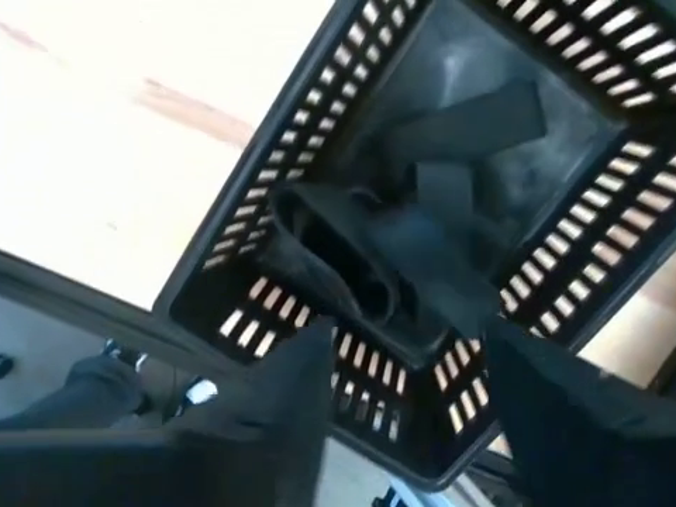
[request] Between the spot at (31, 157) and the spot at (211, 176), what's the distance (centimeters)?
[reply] 7.6
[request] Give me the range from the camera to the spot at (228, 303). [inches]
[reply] 6.5
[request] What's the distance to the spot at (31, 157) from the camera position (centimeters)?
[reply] 19.6
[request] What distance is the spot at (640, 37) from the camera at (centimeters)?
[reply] 11.7
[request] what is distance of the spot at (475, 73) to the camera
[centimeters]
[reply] 16.1
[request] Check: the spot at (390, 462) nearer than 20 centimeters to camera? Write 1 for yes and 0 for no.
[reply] 1
